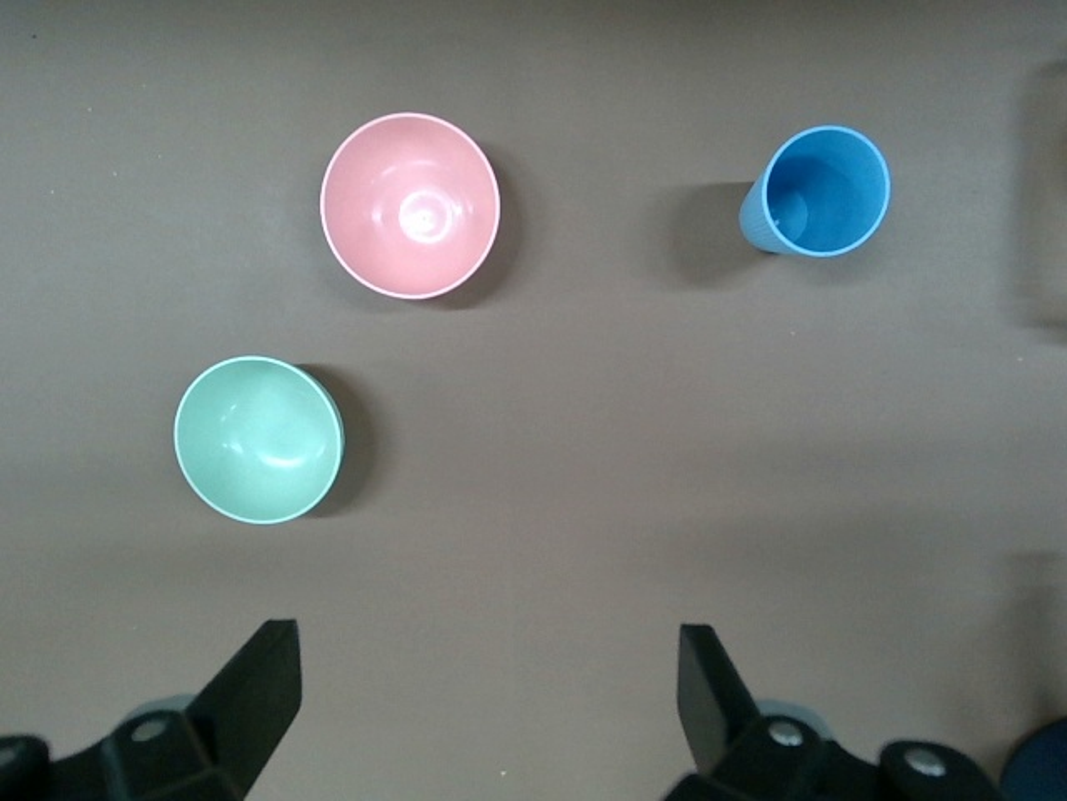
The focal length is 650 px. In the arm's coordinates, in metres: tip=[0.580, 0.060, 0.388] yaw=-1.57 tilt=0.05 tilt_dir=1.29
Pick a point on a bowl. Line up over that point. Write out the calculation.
Bowl: at (409, 204)
Going straight down, the gripper lands at: (543, 426)
Gap right in the picture ≈ -0.108 m
Gap up in the picture ≈ 0.184 m
Picture right, in the arm's axes = (cos(yaw), sin(yaw)) = (cos(-1.57), sin(-1.57)) = (0.001, -1.000)
Picture up, in the arm's axes = (-sin(yaw), cos(yaw)) = (1.000, 0.001)
Move = gap right * picture right + gap up * picture up = -0.108 * (0.001, -1.000) + 0.184 * (1.000, 0.001) = (0.184, 0.108) m
Goal = tip + move = (0.580, 0.060) + (0.184, 0.108) = (0.764, 0.168) m
Length of the move = sqrt(0.184^2 + 0.108^2) = 0.213 m
Lined up before moving (within 0.02 m)? 0.213 >= 0.02, so no
